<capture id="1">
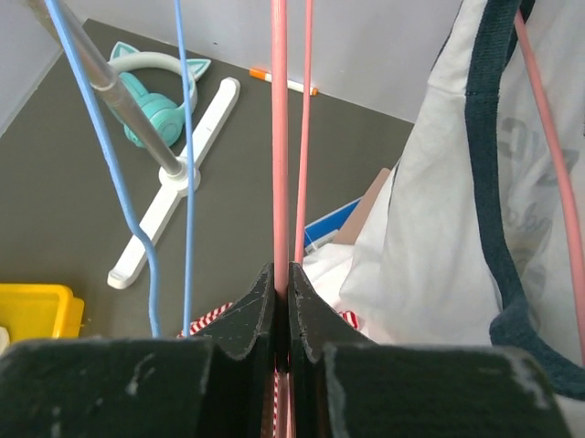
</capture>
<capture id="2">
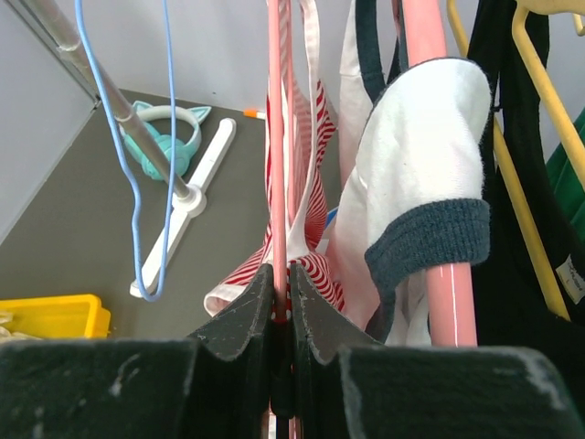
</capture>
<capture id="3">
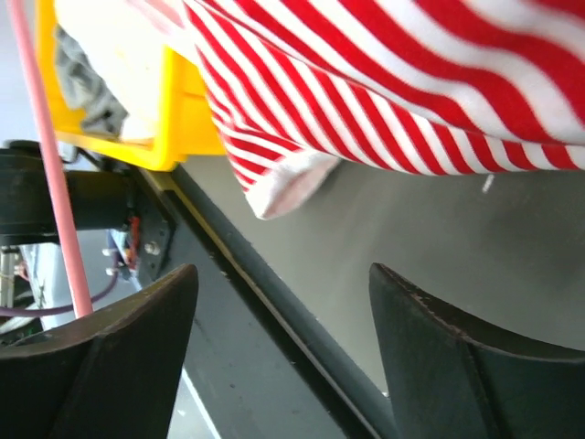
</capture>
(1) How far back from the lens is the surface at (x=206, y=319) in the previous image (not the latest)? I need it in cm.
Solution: About 56.8 cm from the camera.
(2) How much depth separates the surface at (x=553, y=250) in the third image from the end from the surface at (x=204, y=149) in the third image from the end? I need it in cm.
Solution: The surface at (x=204, y=149) in the third image from the end sits 40.1 cm further back.
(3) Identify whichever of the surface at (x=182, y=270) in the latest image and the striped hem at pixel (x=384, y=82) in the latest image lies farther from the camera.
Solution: The surface at (x=182, y=270) in the latest image is further.
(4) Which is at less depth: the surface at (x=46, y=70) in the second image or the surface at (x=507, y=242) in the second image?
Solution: Pretty sure it's the surface at (x=507, y=242) in the second image.
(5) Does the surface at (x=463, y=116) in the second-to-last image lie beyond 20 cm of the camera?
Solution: no
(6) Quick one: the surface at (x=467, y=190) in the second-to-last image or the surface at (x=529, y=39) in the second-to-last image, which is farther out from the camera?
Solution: I think the surface at (x=529, y=39) in the second-to-last image.
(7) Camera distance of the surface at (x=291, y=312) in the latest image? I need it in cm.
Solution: 25.1 cm from the camera.
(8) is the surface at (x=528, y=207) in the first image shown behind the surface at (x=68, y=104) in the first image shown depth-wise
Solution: no
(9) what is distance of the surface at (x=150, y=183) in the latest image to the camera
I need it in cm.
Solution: It's 37.3 cm away.
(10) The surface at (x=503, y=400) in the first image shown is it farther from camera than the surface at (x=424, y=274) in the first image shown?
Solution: no
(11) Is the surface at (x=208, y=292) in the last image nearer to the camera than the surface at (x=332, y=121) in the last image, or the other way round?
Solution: The surface at (x=332, y=121) in the last image is the nearer one.
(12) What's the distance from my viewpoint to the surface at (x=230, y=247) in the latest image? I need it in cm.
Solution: Roughly 30.6 cm.
